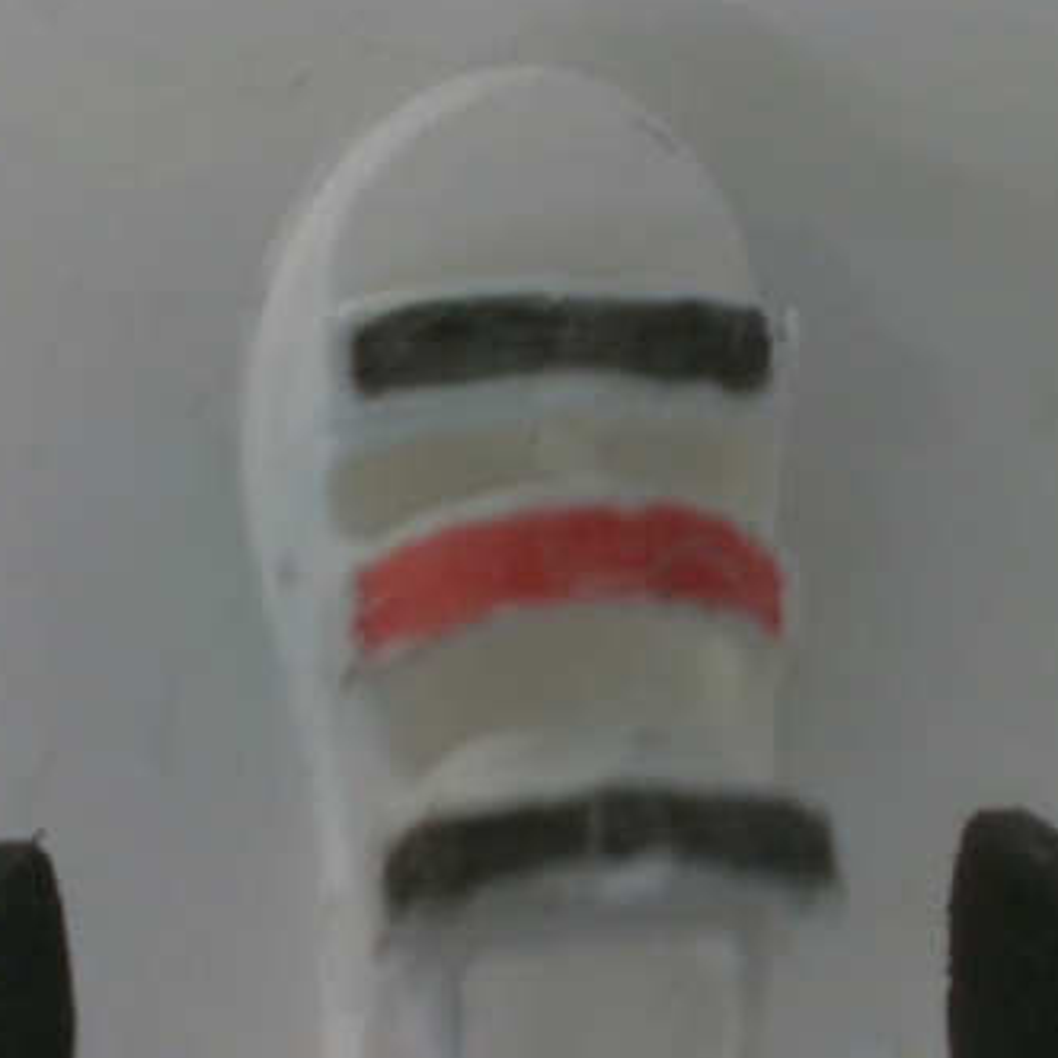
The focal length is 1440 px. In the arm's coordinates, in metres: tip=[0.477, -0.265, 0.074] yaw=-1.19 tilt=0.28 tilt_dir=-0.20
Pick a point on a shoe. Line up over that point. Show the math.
Shoe: at (548, 592)
Where the gripper would land: (499, 857)
Gap right in the picture ≈ 0.007 m
Gap up in the picture ≈ 0.023 m
Picture right, in the arm's axes = (cos(yaw), sin(yaw)) = (cos(-1.19), sin(-1.19)) = (0.372, -0.928)
Picture up, in the arm's axes = (-sin(yaw), cos(yaw)) = (0.928, 0.372)
Move = gap right · picture right + gap up · picture up = 0.007 · (0.372, -0.928) + 0.023 · (0.928, 0.372) = (0.024, 0.002) m
New position = tip + move = (0.477, -0.265) + (0.024, 0.002) = (0.501, -0.263) m
Length of the move = √(0.024² + 0.002²) = 0.024 m
Already lined up (within 0.02 m)? 0.024 ≥ 0.02, so no
